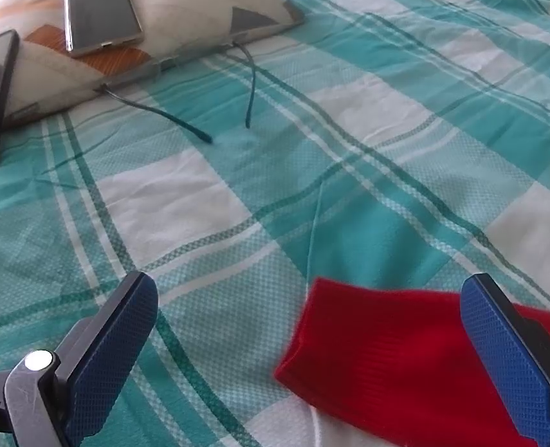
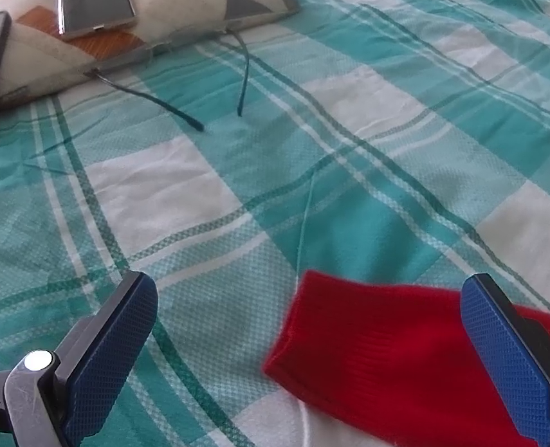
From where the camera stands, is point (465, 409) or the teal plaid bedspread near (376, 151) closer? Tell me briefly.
I'd say point (465, 409).
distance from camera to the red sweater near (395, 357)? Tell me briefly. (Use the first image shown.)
I'd estimate 174 millimetres.
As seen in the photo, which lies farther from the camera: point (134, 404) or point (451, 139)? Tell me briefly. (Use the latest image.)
Point (451, 139) is deeper.
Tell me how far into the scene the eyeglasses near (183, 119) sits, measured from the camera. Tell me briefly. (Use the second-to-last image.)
Depth: 292 millimetres.
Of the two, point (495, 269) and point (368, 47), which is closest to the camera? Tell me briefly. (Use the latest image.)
Pretty sure it's point (495, 269).
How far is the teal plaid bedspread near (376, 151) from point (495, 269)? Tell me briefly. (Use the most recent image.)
~111 millimetres
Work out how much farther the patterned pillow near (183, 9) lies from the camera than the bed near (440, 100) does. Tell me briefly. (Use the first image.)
The patterned pillow near (183, 9) sits 56 millimetres further back.
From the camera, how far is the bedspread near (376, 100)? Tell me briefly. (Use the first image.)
Close to 303 millimetres.
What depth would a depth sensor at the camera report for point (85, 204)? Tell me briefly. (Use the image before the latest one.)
Looks like 227 millimetres.
